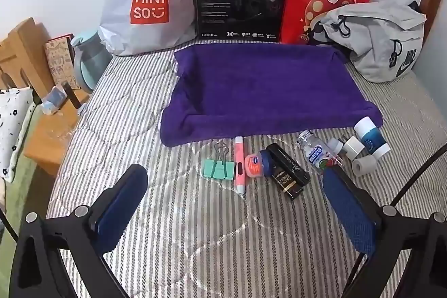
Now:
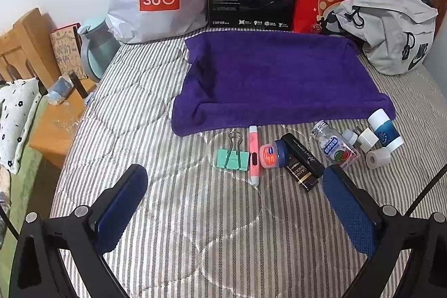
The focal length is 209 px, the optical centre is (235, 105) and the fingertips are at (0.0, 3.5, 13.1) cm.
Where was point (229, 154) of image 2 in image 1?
[215, 164]
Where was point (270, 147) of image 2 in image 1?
[255, 157]
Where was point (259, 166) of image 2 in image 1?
[244, 175]
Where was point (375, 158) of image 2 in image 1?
[361, 166]
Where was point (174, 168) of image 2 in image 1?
[163, 177]
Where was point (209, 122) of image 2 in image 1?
[197, 133]
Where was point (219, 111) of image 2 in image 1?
[206, 122]
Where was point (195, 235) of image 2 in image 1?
[183, 242]
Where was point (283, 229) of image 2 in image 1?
[269, 236]
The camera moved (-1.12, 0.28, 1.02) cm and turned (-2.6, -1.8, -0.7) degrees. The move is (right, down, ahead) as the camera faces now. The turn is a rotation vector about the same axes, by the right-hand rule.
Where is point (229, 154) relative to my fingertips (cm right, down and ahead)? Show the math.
Match in image 1: (215, 164)
Lens distortion: small
With the camera's turn undone = (215, 164) rotated by (2.6, 1.8, 0.7) degrees = (221, 154)
Disparity in x = 221 - 229 = -8 px, too small to triangulate
Estimated depth ≈ 27.8 cm
Right of the camera ≈ -0.9 cm
Down from the camera ≈ 6.7 cm
Offset = (right, down, depth) - fingertips = (-0.9, 6.7, 27.8) - (0.0, 3.5, 13.1) = (-0.9, 3.2, 14.7) cm
If I closed now, would that point be between the fingertips? no
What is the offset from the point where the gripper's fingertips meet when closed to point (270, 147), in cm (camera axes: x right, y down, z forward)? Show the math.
Match in image 1: (255, 157)
Lens distortion: small
With the camera's turn undone = (255, 157) rotated by (2.6, 1.8, 0.7) degrees = (261, 147)
Disparity in x = 261 - 270 = -9 px, too small to triangulate
Estimated depth ≈ 26.5 cm
Right of the camera ≈ 4.5 cm
Down from the camera ≈ 5.5 cm
Offset = (right, down, depth) - fingertips = (4.5, 5.5, 26.5) - (0.0, 3.5, 13.1) = (4.5, 2.0, 13.4) cm
If I closed now, would that point be between the fingertips? no
